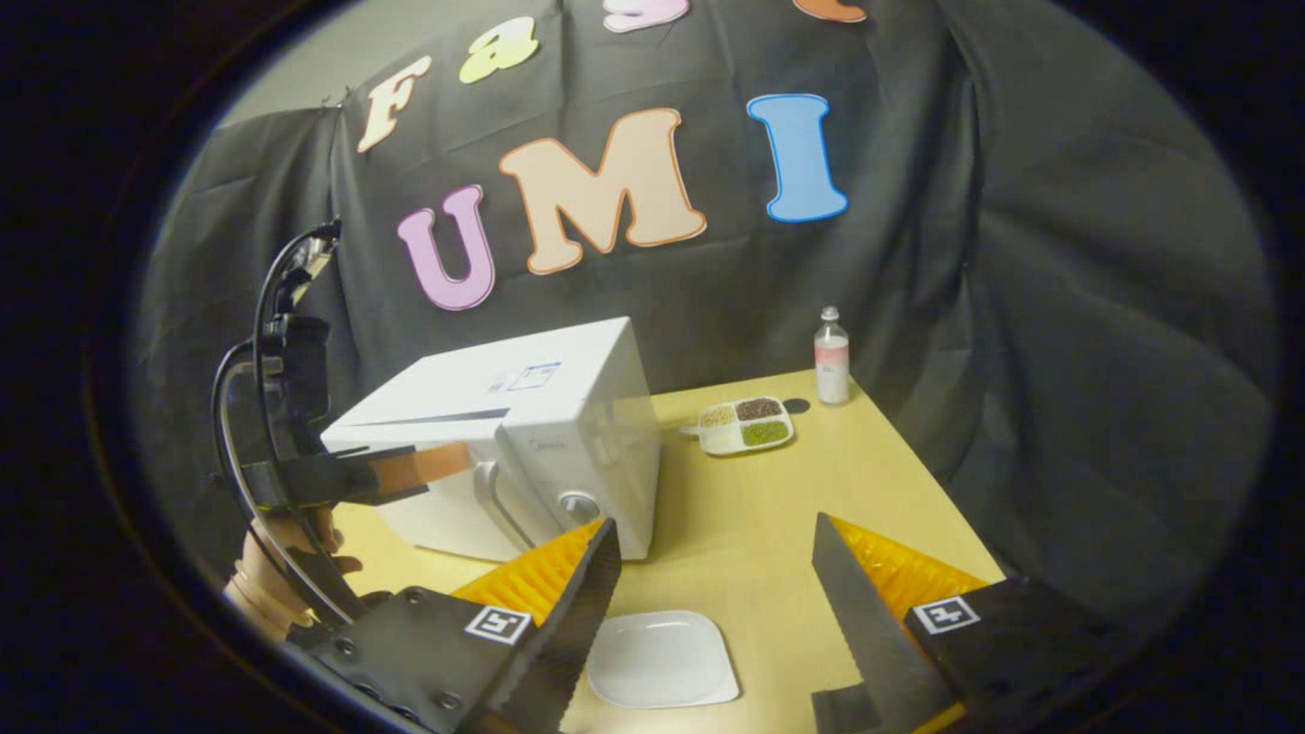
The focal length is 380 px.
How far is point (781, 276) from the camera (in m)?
0.717
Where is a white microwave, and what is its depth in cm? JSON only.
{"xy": [536, 396], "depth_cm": 34.0}
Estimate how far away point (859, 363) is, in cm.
79.6
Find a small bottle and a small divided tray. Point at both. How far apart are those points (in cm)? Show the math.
Small bottle: pixel (833, 355), depth ≈ 61.3 cm
Small divided tray: pixel (742, 426), depth ≈ 63.8 cm
Difference in the image plane ≈ 20.3 cm
Depth difference = 63.8 − 61.3 = 2.5 cm
Distance = √(difference in the image plane² + depth difference²) = √(20.3² + 2.5²) = 20.5 cm
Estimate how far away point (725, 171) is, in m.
0.614
